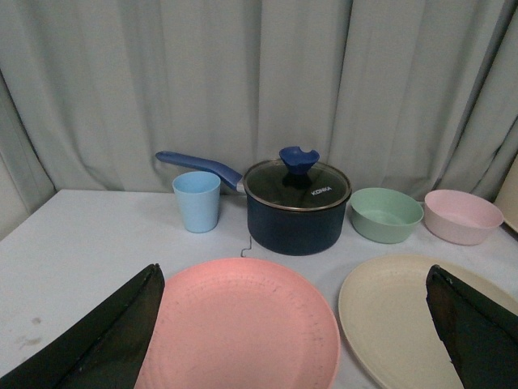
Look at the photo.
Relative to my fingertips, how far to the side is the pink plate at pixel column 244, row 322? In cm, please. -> 2.6 centimetres to the left
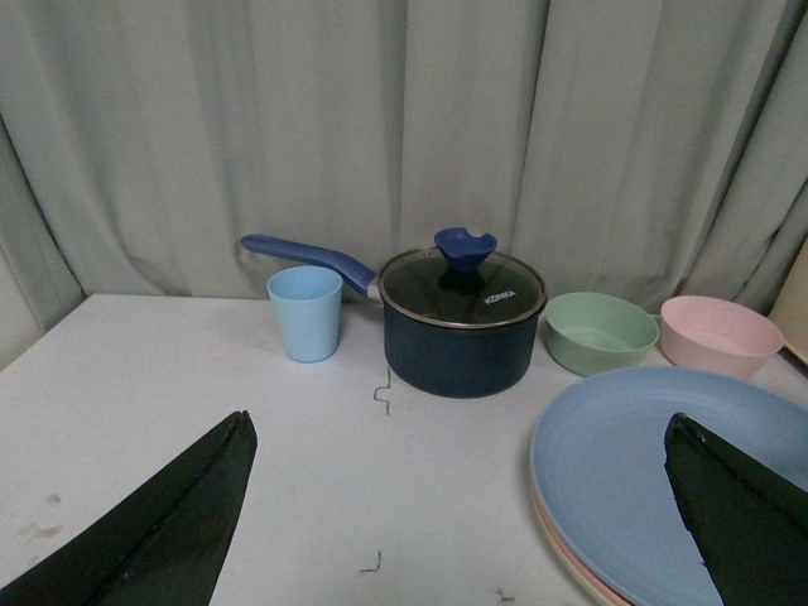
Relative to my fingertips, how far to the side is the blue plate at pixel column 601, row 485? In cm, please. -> 14.8 centimetres to the right
